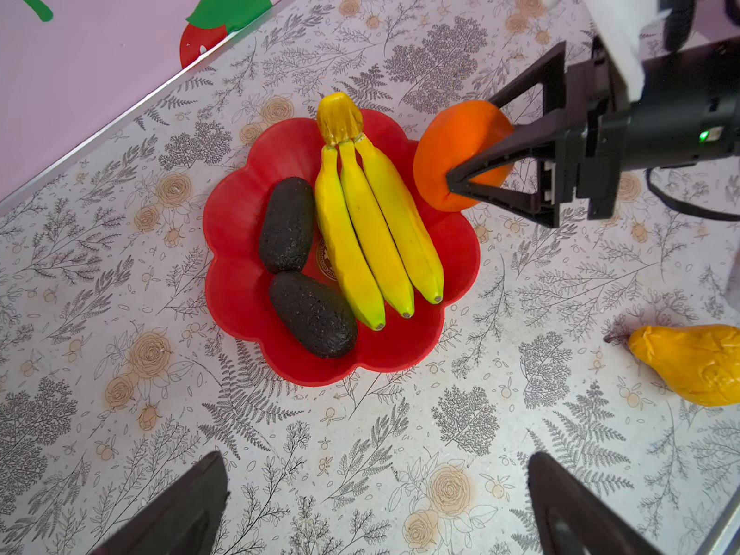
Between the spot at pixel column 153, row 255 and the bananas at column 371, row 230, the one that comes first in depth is the bananas at column 371, row 230.
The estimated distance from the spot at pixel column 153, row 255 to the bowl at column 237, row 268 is 11 centimetres.
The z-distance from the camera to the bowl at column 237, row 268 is 30 centimetres.
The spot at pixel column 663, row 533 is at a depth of 25 centimetres.
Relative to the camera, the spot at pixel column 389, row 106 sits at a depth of 38 centimetres.
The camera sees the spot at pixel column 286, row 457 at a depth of 29 centimetres.
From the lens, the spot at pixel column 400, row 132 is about 31 centimetres away.
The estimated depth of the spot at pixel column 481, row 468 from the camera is 27 centimetres.
